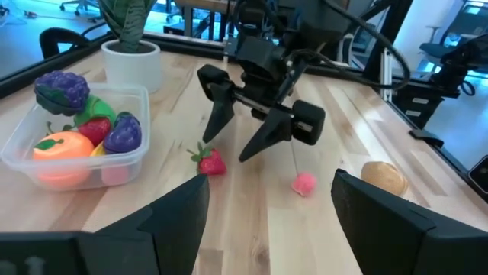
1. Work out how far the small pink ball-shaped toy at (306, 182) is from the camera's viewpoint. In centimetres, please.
roughly 30.1cm
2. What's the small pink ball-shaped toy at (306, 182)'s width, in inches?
roughly 1.0in
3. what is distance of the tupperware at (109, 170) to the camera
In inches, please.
roughly 9.7in
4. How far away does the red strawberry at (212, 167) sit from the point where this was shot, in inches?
roughly 11.7in
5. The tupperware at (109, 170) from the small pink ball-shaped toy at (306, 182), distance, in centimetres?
roughly 21.8cm
